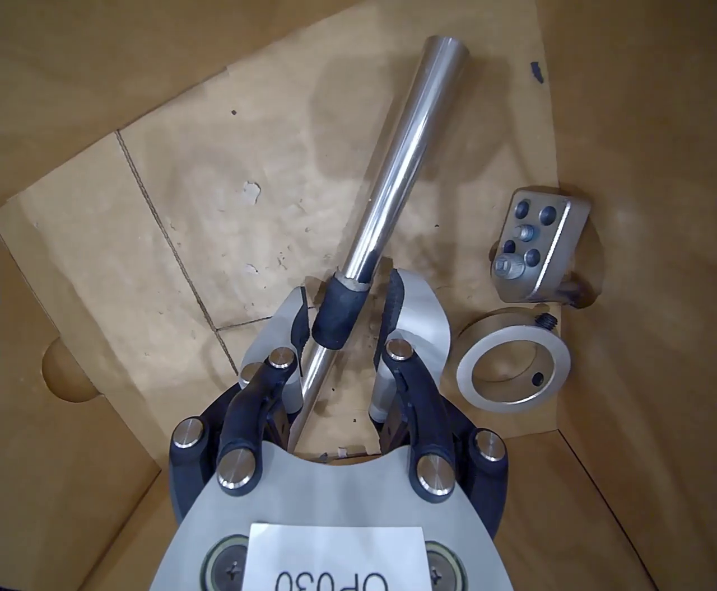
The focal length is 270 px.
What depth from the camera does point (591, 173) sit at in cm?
11.4

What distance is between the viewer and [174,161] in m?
0.15

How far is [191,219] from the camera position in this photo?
0.16m

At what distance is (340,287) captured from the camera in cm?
14.6

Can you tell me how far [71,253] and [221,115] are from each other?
5.63 inches

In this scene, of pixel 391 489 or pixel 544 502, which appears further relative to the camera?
pixel 544 502

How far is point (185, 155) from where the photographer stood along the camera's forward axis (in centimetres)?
15.0

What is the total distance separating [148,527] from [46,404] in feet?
0.42

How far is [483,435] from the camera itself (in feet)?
0.24

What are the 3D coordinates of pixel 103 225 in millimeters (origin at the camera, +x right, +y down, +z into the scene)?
(-151, -40, 168)

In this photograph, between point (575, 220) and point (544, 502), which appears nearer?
point (575, 220)

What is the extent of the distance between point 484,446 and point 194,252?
179 millimetres

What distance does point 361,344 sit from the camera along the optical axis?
0.18m

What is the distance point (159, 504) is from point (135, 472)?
0.119ft

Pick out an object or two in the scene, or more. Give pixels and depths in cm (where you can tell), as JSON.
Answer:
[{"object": "black sleeve", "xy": [336, 314], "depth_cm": 15.0}, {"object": "rod", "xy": [403, 151]}]

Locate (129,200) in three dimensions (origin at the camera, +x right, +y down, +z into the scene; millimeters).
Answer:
(-128, -54, 161)

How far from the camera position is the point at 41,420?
0.18 meters

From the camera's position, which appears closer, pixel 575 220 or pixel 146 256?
pixel 575 220
